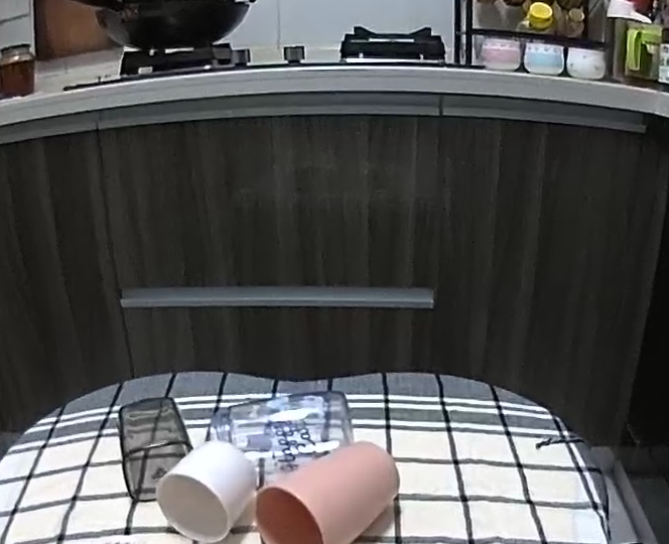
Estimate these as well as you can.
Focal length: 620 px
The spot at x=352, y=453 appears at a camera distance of 47.2 cm.
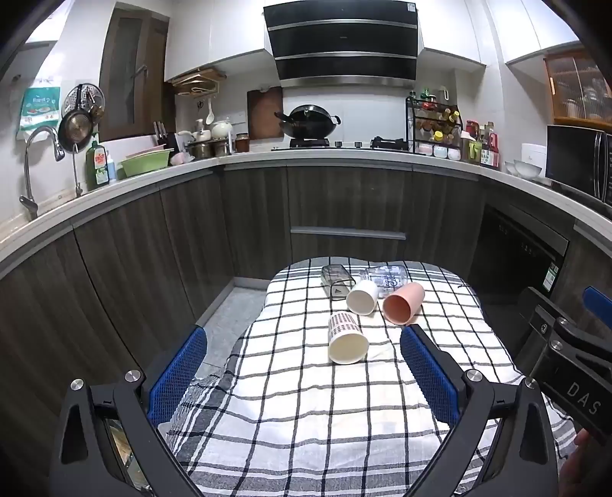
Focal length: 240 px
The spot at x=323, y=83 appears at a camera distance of 121.4 cm.
